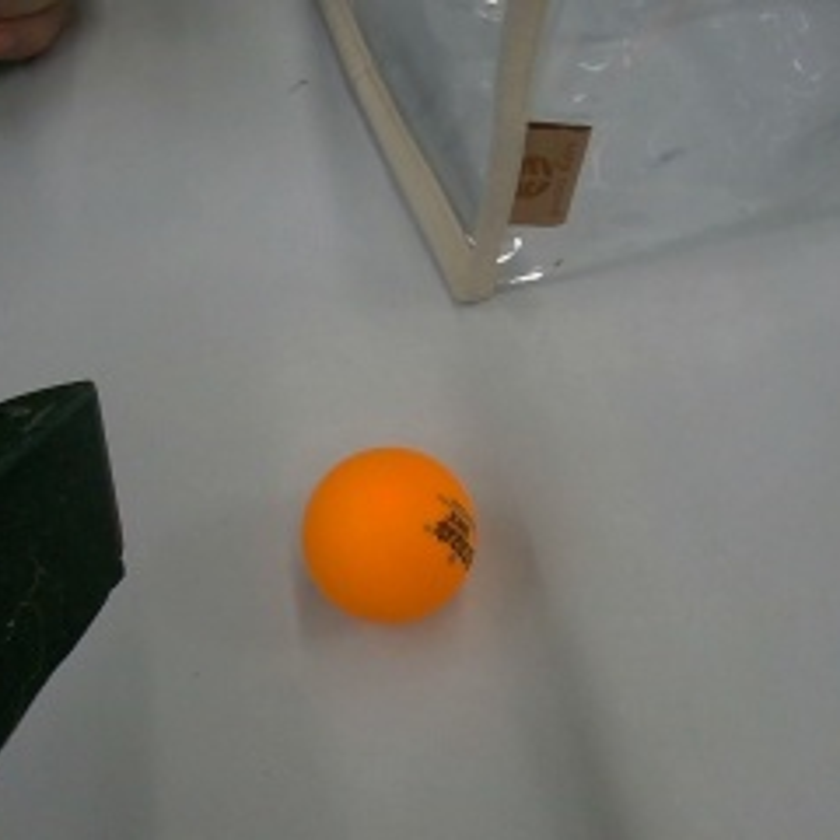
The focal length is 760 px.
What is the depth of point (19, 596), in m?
0.070
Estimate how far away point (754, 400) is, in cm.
21.5
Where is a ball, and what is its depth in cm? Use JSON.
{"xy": [390, 533], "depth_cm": 16.0}
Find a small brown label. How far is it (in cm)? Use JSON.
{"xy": [544, 169], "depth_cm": 20.2}
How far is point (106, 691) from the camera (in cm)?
18.0
